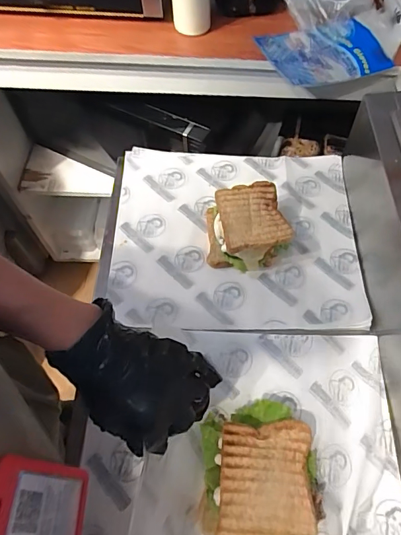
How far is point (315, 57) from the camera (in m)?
0.74
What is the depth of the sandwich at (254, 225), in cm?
58.9
